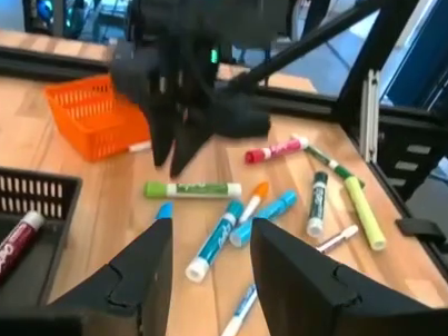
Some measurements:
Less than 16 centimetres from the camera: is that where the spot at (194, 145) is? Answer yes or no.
No.
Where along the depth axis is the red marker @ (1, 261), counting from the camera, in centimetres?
Roughly 28.4 centimetres.
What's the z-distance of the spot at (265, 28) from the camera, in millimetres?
Its depth is about 266 millimetres.
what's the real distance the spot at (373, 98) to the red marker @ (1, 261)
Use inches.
roughly 23.0 inches
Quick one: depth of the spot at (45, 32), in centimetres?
Approximately 234.4 centimetres.
